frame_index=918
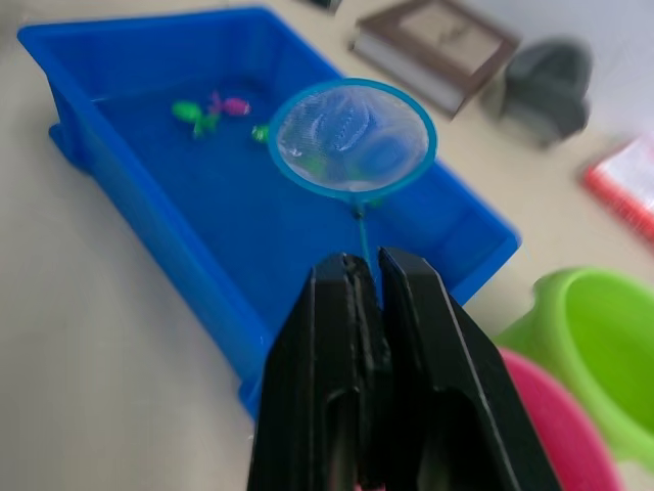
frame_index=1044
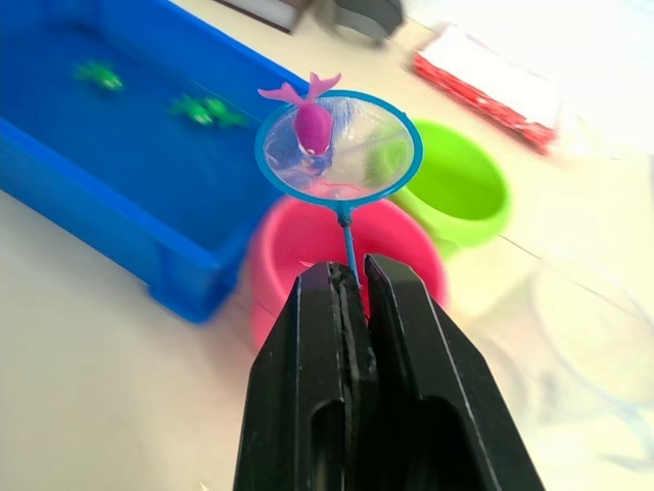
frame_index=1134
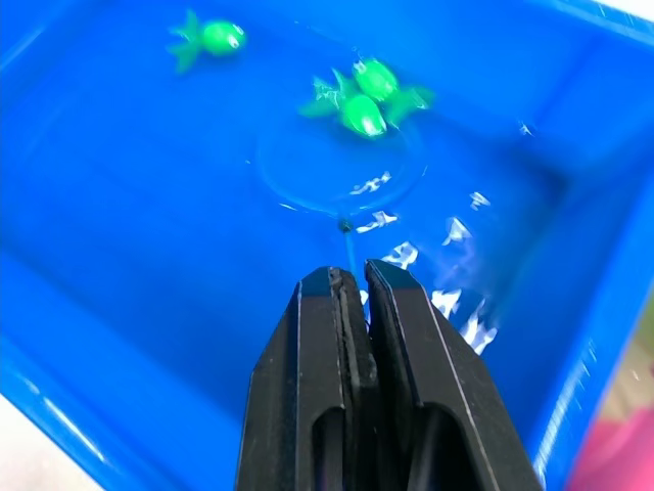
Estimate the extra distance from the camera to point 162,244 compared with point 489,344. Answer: 24 millimetres
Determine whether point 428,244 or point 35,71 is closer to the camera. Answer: point 428,244
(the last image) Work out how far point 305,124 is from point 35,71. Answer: 155 millimetres
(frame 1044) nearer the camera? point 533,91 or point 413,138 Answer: point 413,138
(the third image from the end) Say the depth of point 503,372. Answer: 60 millimetres
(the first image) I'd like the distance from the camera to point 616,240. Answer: 430 millimetres
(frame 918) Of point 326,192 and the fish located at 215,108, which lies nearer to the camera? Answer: point 326,192
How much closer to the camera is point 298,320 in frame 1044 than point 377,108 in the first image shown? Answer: 132 millimetres
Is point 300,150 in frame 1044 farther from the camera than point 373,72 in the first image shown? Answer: no
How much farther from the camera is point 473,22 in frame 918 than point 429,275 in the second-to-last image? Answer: 369 millimetres
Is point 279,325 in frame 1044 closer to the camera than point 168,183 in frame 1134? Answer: yes
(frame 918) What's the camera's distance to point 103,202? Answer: 271 millimetres
